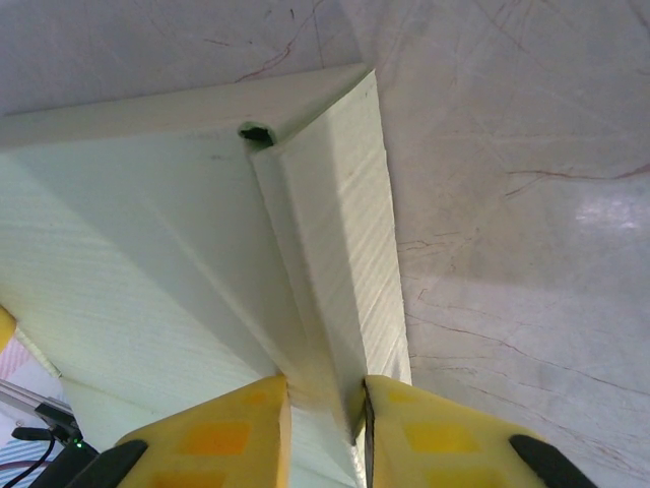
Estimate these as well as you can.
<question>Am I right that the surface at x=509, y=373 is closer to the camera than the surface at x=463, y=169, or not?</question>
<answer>nope</answer>
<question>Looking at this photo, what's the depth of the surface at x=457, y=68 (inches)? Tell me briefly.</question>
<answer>Maybe 2.9 in.</answer>
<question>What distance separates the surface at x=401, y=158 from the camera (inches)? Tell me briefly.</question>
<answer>Roughly 3.5 in.</answer>
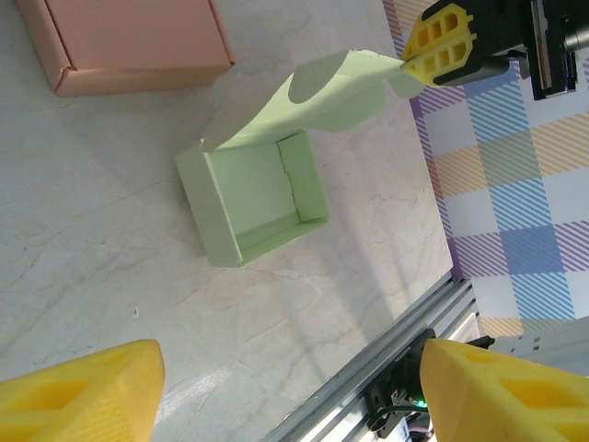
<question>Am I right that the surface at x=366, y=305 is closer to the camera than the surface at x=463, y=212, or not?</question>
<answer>yep</answer>
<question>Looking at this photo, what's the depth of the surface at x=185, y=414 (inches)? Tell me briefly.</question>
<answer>Maybe 11.8 in.</answer>
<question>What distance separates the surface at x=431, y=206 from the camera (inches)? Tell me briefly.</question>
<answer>Roughly 26.7 in.</answer>
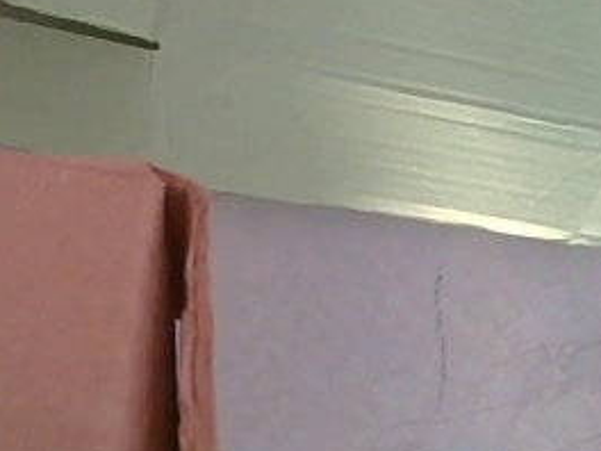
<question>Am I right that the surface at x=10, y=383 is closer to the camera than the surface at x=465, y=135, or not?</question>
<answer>yep</answer>
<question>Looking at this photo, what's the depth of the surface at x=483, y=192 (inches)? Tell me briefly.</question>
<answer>Maybe 11.0 in.</answer>
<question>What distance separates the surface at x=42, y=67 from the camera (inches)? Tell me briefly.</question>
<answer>Roughly 9.1 in.</answer>
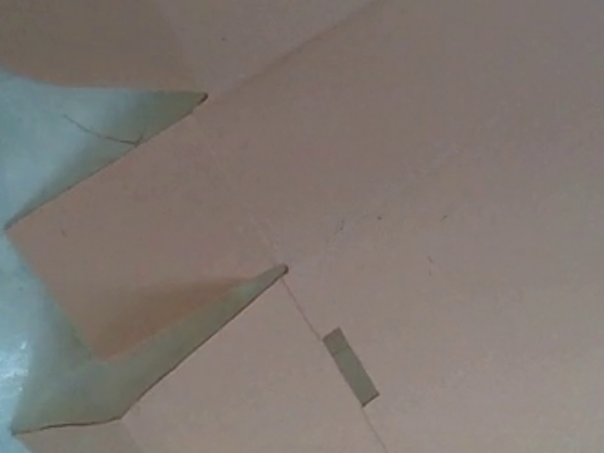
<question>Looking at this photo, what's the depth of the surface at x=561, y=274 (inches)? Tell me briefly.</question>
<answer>Maybe 7.2 in.</answer>
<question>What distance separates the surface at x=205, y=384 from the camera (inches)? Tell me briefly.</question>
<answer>Roughly 5.5 in.</answer>
